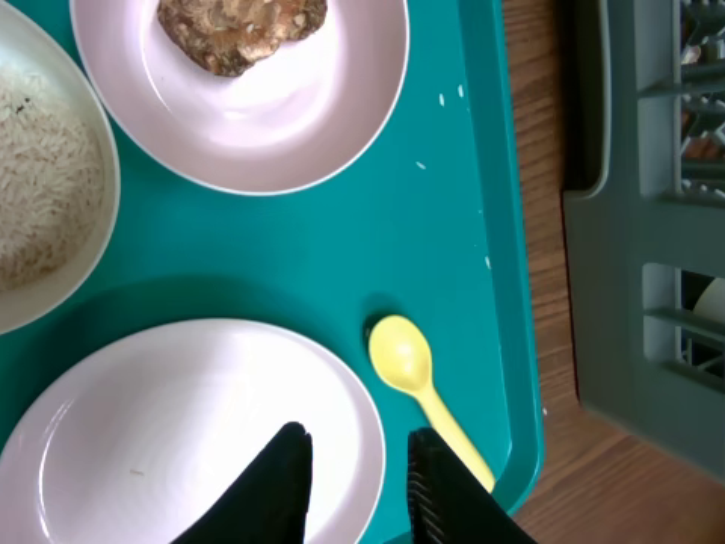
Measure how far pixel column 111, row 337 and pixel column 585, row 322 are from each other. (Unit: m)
approx 0.276 meters
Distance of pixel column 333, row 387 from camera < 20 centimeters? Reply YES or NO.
NO
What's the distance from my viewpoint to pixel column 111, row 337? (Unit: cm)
The camera is 22.9 centimeters from pixel column 111, row 337.
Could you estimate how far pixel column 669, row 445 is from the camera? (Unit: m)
Around 0.284 meters.
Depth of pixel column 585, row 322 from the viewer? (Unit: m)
Somewhere near 0.316 meters.
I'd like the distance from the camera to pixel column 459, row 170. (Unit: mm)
Approximately 268 millimeters.
